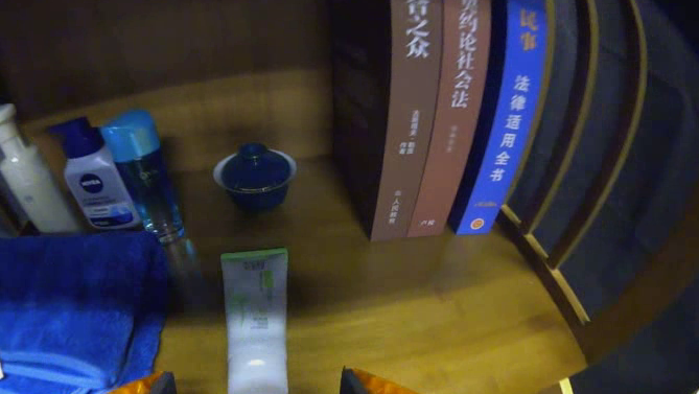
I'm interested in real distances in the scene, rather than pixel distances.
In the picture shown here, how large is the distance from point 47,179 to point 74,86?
13.6 cm

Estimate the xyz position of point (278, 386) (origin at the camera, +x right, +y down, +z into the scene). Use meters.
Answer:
(-0.034, 0.122, 0.162)

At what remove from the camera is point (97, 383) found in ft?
0.40

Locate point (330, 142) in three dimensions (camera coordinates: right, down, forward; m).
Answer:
(-0.020, -0.075, 0.411)

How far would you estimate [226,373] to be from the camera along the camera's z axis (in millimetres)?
184

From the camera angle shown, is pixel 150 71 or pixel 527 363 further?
pixel 150 71

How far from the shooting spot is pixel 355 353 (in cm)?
20.9

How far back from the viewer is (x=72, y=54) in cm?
24.2

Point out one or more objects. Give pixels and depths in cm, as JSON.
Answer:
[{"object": "white squeeze tube", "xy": [256, 324], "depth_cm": 19.1}, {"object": "blue bottle", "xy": [143, 171], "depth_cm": 22.5}, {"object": "white pump bottle", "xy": [28, 171], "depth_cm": 19.5}, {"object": "lidded blue bowl", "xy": [256, 176], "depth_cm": 28.8}, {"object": "folded blue towel", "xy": [53, 322], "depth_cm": 13.2}, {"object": "wooden countertop", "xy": [438, 313], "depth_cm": 24.3}]

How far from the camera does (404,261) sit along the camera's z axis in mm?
286

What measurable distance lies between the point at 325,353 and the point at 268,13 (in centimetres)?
34.6

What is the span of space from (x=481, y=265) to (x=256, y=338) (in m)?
0.21

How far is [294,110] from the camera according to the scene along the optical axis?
371 millimetres

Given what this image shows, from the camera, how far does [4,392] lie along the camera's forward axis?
0.294ft

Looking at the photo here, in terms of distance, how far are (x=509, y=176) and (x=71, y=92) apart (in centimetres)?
44.8

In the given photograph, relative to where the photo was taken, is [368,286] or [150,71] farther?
[150,71]

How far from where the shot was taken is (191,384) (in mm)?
172

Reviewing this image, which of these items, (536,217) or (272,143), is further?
(272,143)
